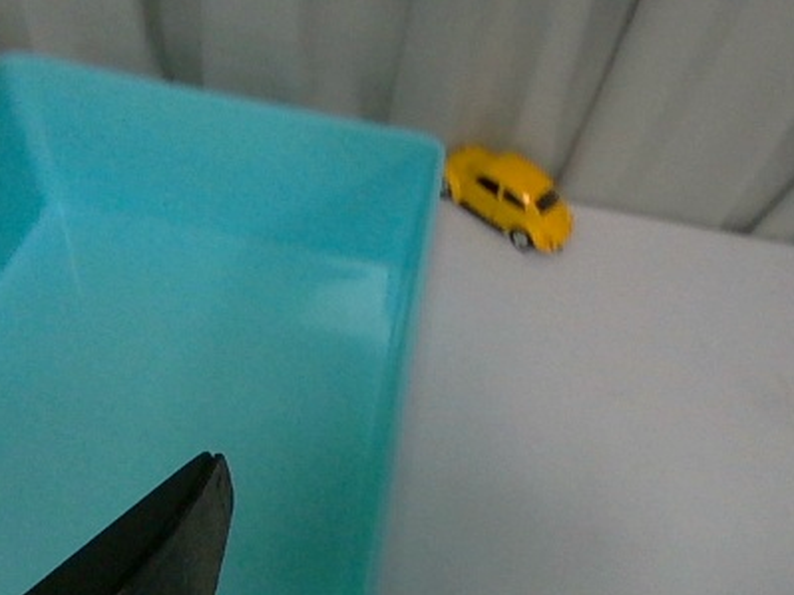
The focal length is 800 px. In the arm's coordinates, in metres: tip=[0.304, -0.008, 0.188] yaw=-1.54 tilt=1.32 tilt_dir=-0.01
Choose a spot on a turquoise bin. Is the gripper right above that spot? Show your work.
Turquoise bin: at (120, 231)
Spot straight below the gripper: below the image
Error right in the image ≈ -0.170 m
Error up in the image ≈ 0.306 m
Image right, in the arm's axes = (cos(yaw), sin(yaw)) = (cos(-1.54), sin(-1.54)) = (0.031, -1.000)
Image up, in the arm's axes = (-sin(yaw), cos(yaw)) = (1.000, 0.031)
Move = error right * image right + error up * image up = -0.170 * (0.031, -1.000) + 0.306 * (1.000, 0.031) = (0.301, 0.179) m
New position = tip + move = (0.304, -0.008) + (0.301, 0.179) = (0.605, 0.171) m
Length of the move = sqrt(0.301^2 + 0.179^2) = 0.350 m
Lined up (within 0.02 m)? 0.350 >= 0.02, so no
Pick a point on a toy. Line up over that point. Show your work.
Toy: at (504, 190)
Spot straight below the gripper: below the image
Error right in the image ≈ 0.060 m
Error up in the image ≈ 0.360 m
Image right, in the arm's axes = (cos(yaw), sin(yaw)) = (cos(-1.54), sin(-1.54)) = (0.031, -1.000)
Image up, in the arm's axes = (-sin(yaw), cos(yaw)) = (1.000, 0.031)
Move = error right * image right + error up * image up = 0.060 * (0.031, -1.000) + 0.360 * (1.000, 0.031) = (0.362, -0.049) m
New position = tip + move = (0.304, -0.008) + (0.362, -0.049) = (0.666, -0.057) m
Length of the move = sqrt(0.362^2 + (-0.049)^2) = 0.365 m
Lined up to begin with (within 0.02 m)? 0.365 >= 0.02, so no
